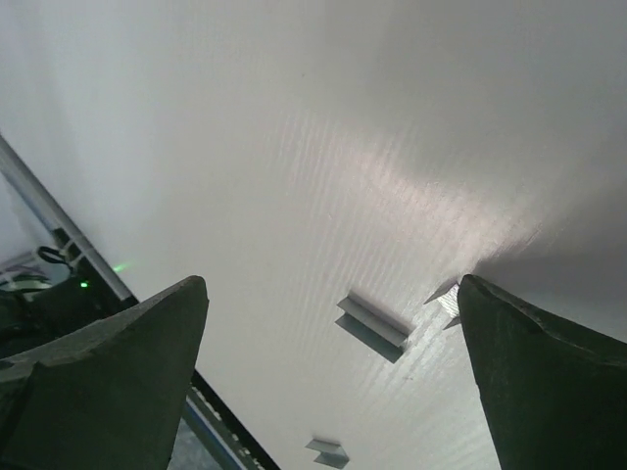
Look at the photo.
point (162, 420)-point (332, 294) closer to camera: point (162, 420)
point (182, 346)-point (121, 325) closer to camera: point (121, 325)
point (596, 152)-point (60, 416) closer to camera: point (60, 416)
